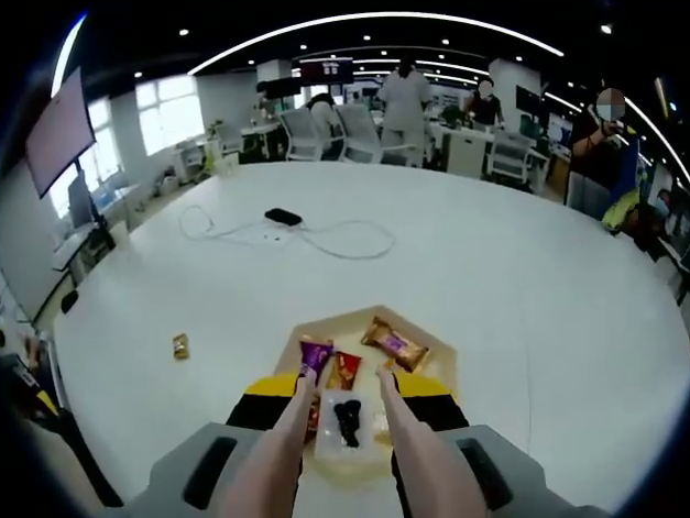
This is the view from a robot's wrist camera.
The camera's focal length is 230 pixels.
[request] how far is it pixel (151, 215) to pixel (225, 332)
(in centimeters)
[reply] About 399.2 cm.
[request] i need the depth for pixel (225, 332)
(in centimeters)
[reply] About 30.2 cm.
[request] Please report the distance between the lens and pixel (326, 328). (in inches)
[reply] About 11.0 in.
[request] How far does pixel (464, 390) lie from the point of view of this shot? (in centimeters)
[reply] About 21.7 cm.
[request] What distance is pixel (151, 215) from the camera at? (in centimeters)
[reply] About 279.9 cm.
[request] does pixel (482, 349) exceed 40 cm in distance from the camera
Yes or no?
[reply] No.
